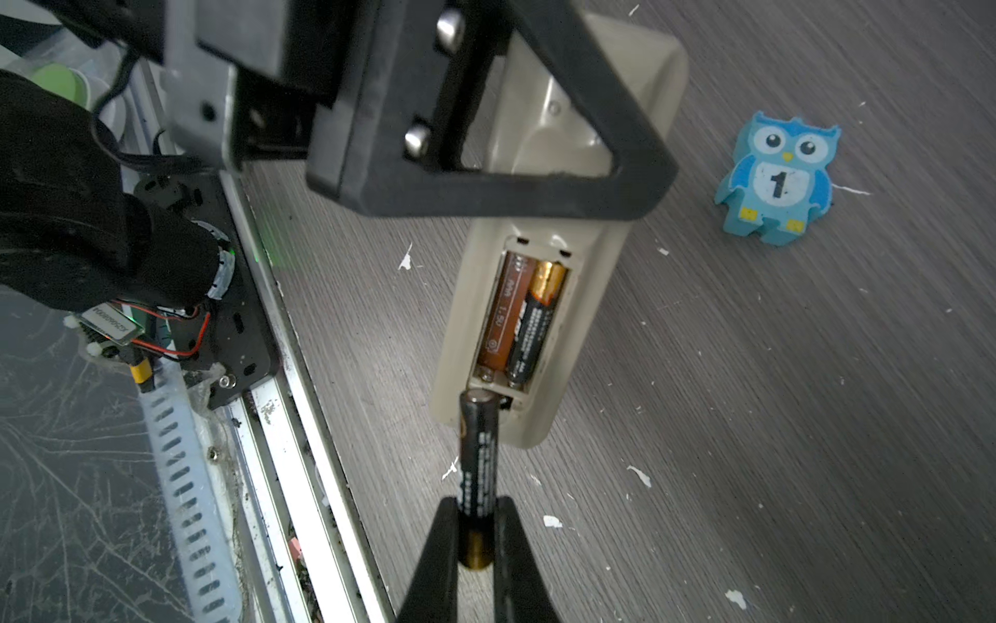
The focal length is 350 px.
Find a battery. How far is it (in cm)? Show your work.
Position in the image: (548, 278)
Opposite edges: (513, 387), (552, 262)
Span in the image = √((552 − 513)² + (387 − 262)²) = 131 px
True span ≈ 4.4 cm
Distance from the camera = focal length × true span / span in the image = 350 × 4.4 / 131 = 11.8 cm
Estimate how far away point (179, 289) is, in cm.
24.2
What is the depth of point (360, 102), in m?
0.075
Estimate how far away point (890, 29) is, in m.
0.231
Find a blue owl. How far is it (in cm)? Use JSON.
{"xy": [776, 189], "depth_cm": 20.9}
